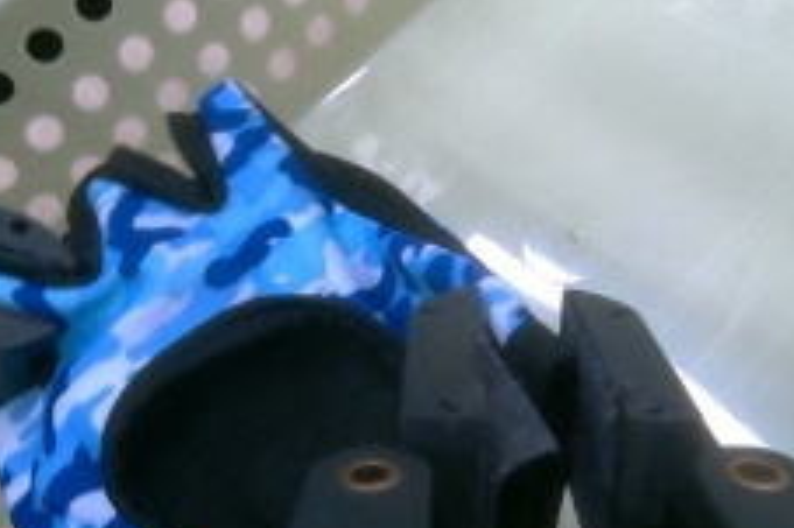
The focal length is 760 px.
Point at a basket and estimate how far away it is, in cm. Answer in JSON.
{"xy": [788, 110], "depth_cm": 19.1}
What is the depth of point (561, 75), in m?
0.214
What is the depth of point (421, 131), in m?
0.219
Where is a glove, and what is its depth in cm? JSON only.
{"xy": [264, 267], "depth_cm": 11.7}
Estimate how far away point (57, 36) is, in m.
0.181
